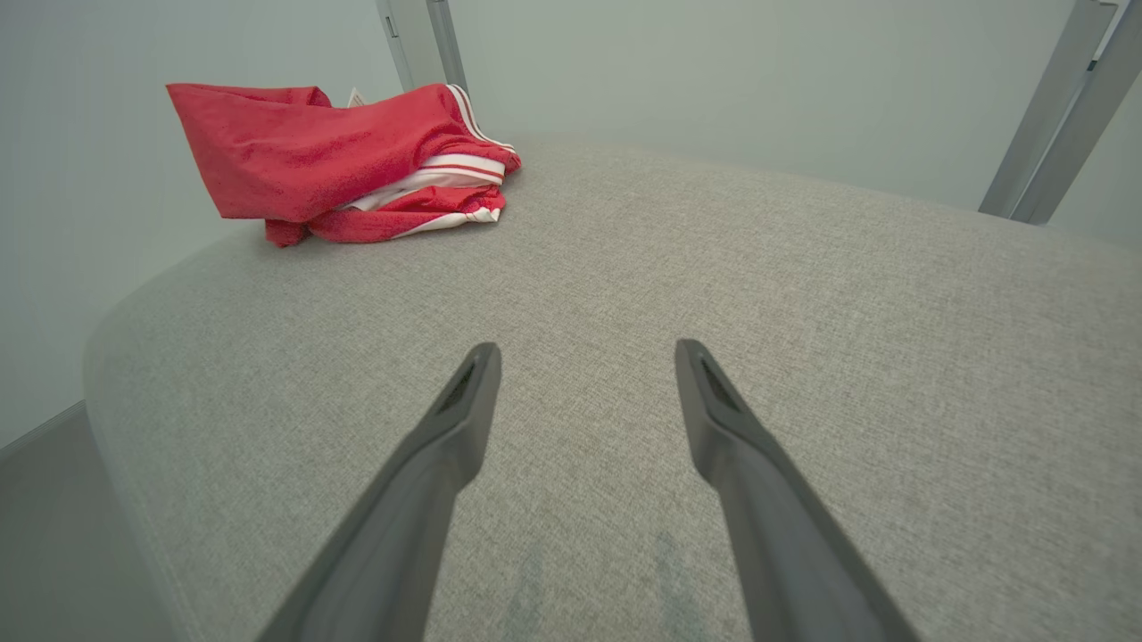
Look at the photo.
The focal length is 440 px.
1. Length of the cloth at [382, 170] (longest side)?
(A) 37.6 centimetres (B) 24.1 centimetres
(B) 24.1 centimetres
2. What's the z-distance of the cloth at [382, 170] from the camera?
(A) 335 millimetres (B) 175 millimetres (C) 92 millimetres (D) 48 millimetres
(A) 335 millimetres
